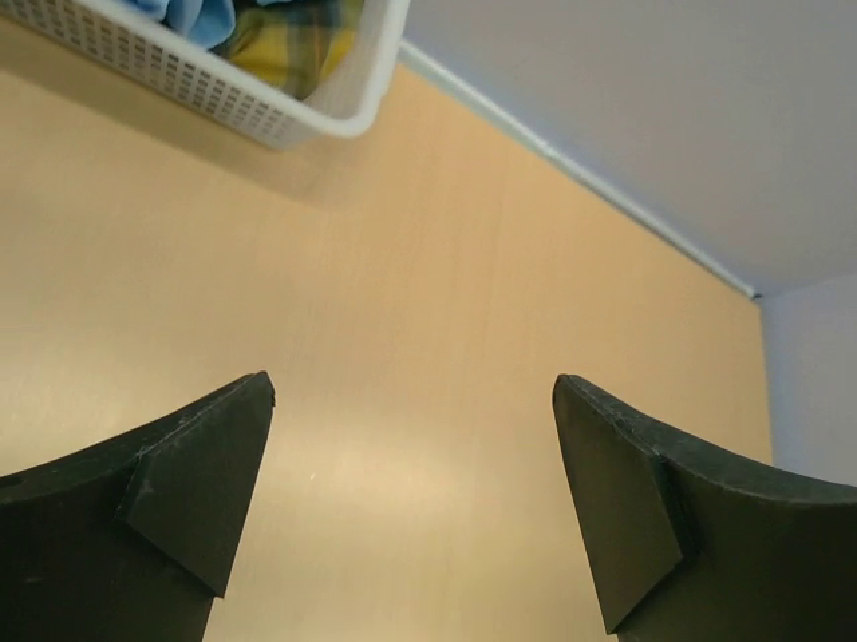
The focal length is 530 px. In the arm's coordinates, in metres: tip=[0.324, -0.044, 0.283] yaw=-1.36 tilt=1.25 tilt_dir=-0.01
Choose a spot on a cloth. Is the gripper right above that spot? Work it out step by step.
Cloth: pixel (292, 43)
Where the gripper would land: (212, 447)
Gap right in the picture ≈ 0.010 m
Gap up in the picture ≈ 0.301 m
Picture right, in the arm's axes = (cos(yaw), sin(yaw)) = (cos(-1.36), sin(-1.36)) = (0.209, -0.978)
Picture up, in the arm's axes = (-sin(yaw), cos(yaw)) = (0.978, 0.209)
Move = gap right × picture right + gap up × picture up = 0.010 × (0.209, -0.978) + 0.301 × (0.978, 0.209) = (0.296, 0.053) m
Goal = tip + move = (0.324, -0.044) + (0.296, 0.053) = (0.620, 0.009) m
Length of the move = √(0.296² + 0.053²) = 0.301 m
Lined up (within 0.02 m)? 0.301 ≥ 0.02, so no
